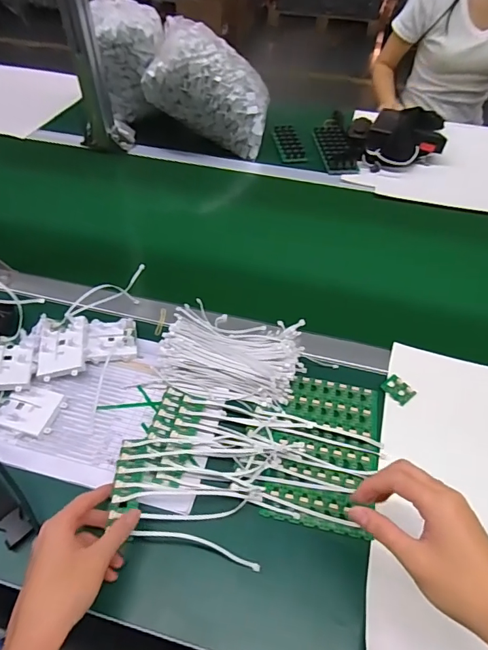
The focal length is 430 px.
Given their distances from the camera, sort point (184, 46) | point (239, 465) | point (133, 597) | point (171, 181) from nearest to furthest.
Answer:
point (133, 597) → point (239, 465) → point (184, 46) → point (171, 181)

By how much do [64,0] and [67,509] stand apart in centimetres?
78.6

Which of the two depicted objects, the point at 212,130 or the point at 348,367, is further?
the point at 212,130

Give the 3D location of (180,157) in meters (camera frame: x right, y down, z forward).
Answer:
(-0.141, -0.375, 0.966)

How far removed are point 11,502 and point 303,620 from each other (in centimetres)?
31.7

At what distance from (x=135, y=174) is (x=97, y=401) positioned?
0.705 metres

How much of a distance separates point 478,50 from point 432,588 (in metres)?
1.264

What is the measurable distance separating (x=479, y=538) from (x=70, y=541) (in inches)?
13.24

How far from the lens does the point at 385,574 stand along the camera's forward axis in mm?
431

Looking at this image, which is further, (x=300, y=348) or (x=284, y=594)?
(x=300, y=348)

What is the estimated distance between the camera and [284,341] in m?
0.578

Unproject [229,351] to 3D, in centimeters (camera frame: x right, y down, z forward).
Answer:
(-1.9, 3.5, 56.9)

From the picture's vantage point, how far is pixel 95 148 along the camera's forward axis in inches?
37.17

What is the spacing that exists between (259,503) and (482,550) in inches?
8.54

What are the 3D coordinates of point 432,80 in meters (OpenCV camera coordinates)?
(0.519, -0.675, 1.193)

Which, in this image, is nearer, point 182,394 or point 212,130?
point 182,394

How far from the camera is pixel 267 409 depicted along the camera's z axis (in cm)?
53.6

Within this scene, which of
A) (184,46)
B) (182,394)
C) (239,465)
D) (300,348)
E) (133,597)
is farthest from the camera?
(184,46)

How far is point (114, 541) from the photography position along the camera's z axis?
40.0 cm

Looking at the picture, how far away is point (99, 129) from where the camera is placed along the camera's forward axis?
89.9 centimetres

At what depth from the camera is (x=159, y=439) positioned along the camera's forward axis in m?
0.506

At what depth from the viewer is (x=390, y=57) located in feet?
3.919

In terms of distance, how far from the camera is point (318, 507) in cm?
46.6
